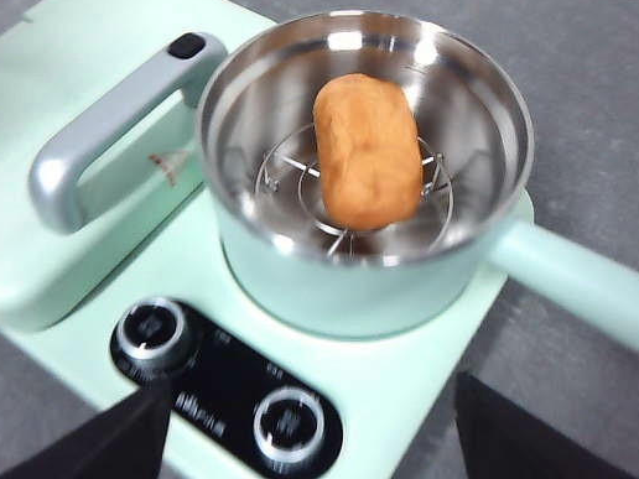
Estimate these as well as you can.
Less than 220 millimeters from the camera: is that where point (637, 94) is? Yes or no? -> no
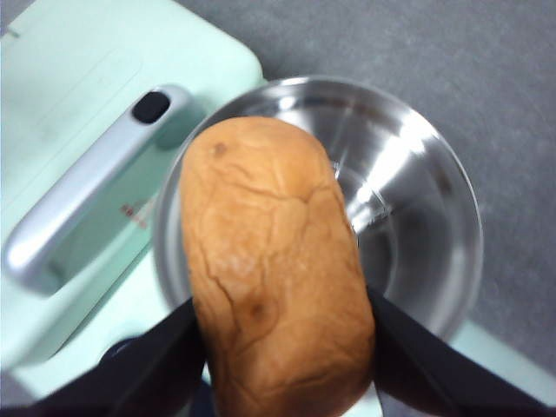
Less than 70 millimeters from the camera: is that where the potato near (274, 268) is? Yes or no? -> no
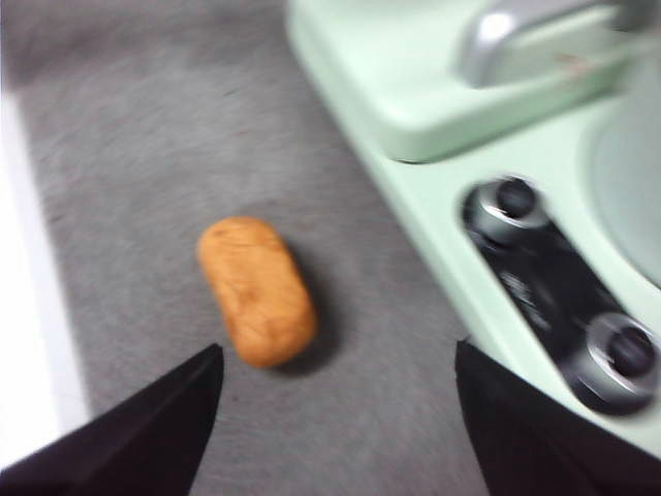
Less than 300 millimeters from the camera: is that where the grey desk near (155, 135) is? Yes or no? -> no
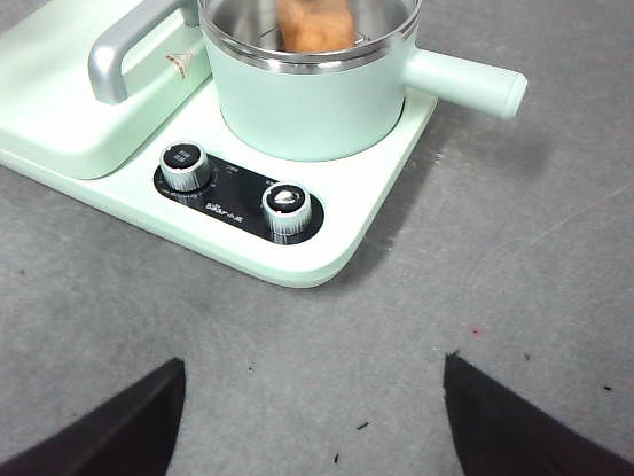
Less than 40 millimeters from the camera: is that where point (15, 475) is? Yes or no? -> no
